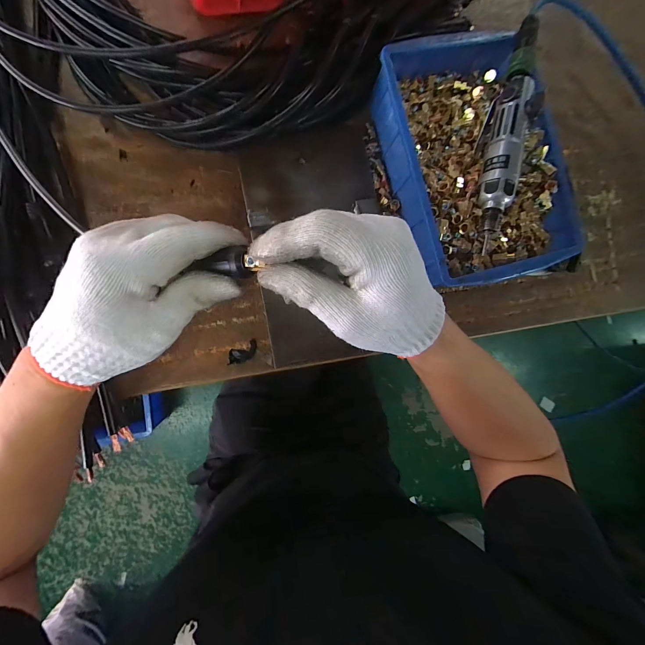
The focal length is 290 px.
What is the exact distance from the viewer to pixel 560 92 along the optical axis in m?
0.501

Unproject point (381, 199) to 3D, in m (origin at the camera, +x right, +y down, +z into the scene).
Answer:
(0.080, -0.166, 0.392)

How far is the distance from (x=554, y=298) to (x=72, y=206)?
683 millimetres

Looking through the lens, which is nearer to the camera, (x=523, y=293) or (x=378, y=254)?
(x=378, y=254)

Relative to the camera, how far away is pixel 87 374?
192mm

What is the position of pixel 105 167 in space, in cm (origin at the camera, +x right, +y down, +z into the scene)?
(-26.2, -18.7, 35.2)

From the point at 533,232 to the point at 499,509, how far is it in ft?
1.101

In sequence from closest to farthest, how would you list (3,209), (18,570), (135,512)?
(18,570) < (3,209) < (135,512)

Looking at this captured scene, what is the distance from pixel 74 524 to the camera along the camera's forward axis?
3.270 ft

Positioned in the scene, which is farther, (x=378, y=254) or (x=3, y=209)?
(x=3, y=209)

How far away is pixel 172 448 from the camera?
1.047m

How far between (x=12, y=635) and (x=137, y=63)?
52.9 centimetres

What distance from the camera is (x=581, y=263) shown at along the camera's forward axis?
478 millimetres

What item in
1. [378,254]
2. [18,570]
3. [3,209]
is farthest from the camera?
[3,209]

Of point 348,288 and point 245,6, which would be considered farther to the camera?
point 245,6

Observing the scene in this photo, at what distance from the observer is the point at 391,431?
4.147ft

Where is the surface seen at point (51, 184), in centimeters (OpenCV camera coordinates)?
(-31.0, -15.8, 33.2)

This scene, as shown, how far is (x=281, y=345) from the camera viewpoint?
0.369 metres

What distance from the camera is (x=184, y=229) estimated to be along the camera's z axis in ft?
0.603

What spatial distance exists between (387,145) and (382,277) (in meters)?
0.307

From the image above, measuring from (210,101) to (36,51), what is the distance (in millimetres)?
193

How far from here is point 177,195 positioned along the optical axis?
36.7cm

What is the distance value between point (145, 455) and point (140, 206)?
39.50 inches
